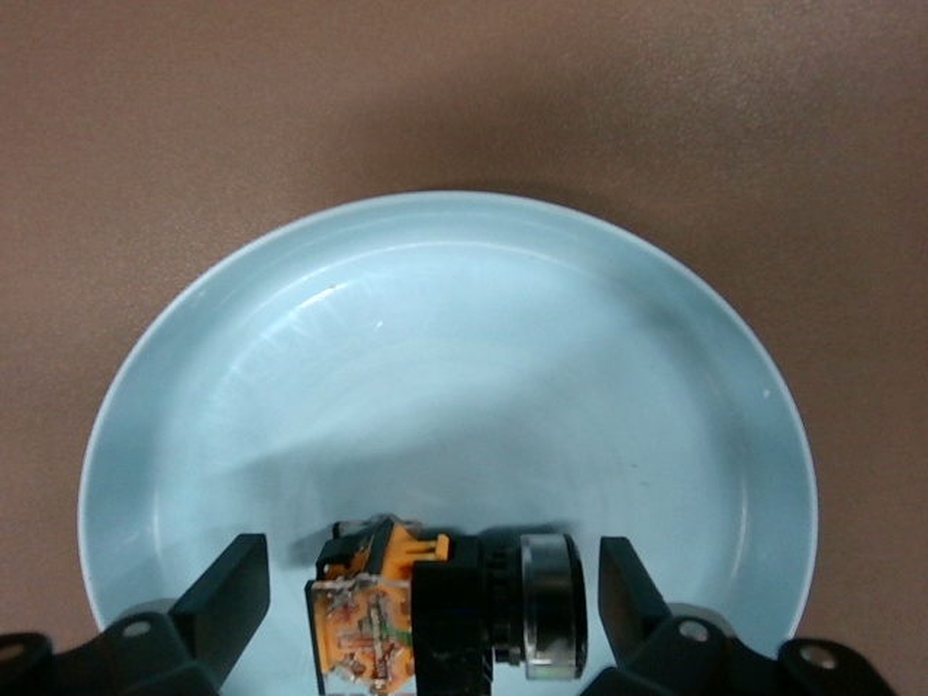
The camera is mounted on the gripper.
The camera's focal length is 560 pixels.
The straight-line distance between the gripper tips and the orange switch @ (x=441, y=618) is 3.1 cm.
